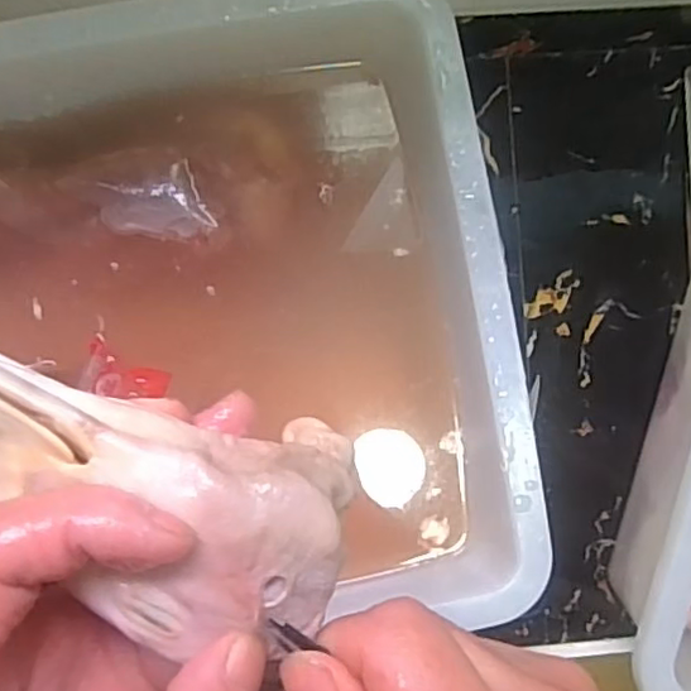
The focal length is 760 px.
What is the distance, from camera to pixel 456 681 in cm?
15.7

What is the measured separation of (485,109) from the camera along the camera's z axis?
0.58 meters

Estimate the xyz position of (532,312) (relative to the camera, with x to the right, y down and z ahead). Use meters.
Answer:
(0.143, -0.024, 0.597)

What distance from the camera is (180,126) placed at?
0.48 m

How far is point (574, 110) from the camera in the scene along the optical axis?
0.60 m

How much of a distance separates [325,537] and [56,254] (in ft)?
1.22

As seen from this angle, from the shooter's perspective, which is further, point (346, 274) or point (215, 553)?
point (346, 274)

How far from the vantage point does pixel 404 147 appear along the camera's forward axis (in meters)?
0.49

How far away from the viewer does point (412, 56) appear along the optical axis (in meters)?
0.47

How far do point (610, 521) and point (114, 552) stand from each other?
52.4 centimetres

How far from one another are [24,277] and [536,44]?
1.319 feet

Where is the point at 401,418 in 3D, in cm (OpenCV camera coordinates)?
(3.5, 4.9, 49.7)

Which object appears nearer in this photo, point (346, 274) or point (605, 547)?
point (346, 274)

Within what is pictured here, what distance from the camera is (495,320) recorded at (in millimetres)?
443

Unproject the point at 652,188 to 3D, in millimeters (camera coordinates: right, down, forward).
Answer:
(236, -120, 610)

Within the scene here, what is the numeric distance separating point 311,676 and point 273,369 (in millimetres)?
340

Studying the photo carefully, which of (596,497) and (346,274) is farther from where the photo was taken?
(596,497)

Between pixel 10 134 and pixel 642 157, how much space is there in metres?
0.46

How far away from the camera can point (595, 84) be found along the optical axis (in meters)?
0.60

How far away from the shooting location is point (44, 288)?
0.47 meters

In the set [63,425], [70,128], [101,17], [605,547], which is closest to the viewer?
[63,425]

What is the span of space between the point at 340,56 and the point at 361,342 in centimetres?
17.8

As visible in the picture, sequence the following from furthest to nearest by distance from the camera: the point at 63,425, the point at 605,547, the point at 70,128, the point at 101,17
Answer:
the point at 605,547 → the point at 70,128 → the point at 101,17 → the point at 63,425
